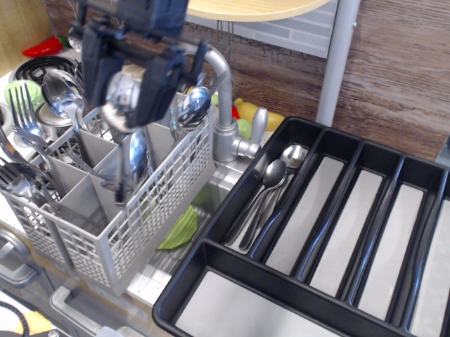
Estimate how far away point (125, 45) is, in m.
0.282
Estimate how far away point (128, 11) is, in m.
0.268
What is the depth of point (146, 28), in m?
0.267
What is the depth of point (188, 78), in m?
0.274
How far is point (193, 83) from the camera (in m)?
0.273
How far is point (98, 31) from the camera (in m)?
0.279
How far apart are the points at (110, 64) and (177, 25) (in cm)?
5.5
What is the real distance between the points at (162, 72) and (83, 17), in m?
0.075
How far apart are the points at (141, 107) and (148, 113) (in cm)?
0.6
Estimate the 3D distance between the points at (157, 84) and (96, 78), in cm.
4.9
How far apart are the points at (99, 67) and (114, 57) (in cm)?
1.7
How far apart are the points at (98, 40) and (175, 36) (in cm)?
5.3
